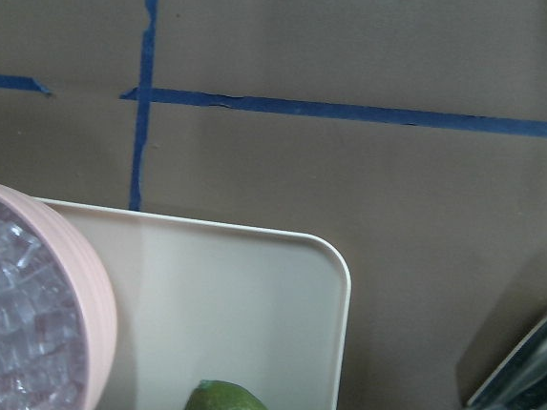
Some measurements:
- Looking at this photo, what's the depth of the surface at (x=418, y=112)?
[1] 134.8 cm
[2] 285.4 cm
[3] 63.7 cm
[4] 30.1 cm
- [4] 30.1 cm
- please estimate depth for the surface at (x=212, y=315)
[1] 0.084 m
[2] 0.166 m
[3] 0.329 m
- [3] 0.329 m
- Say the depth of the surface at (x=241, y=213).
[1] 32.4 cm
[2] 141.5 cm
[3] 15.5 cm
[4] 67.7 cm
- [1] 32.4 cm
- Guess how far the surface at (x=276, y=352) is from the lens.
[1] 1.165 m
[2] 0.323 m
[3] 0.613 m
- [2] 0.323 m
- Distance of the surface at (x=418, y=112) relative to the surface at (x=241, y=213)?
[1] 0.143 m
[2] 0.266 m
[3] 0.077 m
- [1] 0.143 m
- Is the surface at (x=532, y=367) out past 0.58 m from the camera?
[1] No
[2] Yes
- [1] No
